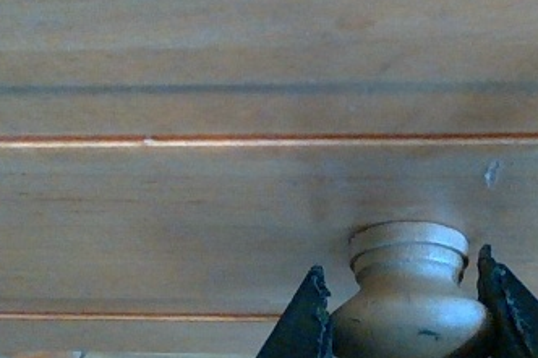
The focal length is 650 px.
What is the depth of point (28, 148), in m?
0.074
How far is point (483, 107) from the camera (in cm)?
6.9
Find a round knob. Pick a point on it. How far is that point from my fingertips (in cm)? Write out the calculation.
Where the fingertips would meet: pixel (390, 285), depth ≈ 10.0 cm
Round knob: pixel (409, 326), depth ≈ 8.3 cm
Forward = object depth − fingertip depth = 8.3 − 10.0 = -1.7 cm
Right of the fingertips ≈ 0.1 cm
Down from the fingertips ≈ 0.1 cm
Distance = √(forward² + right² + down²) = √((-1.7)² + 0.1² + 0.1²) = 1.7 cm
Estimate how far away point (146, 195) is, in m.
0.084
